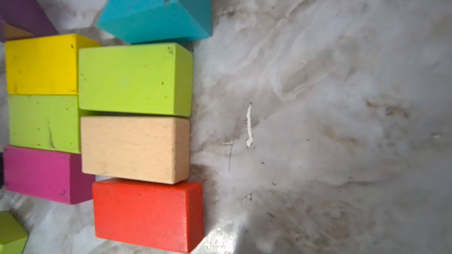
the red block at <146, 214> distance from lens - 10.0 centimeters
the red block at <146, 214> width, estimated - 3.0 centimeters
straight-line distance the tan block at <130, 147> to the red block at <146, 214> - 3.2 centimeters
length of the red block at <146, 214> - 6.0 centimeters
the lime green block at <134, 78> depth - 9.6 centimeters
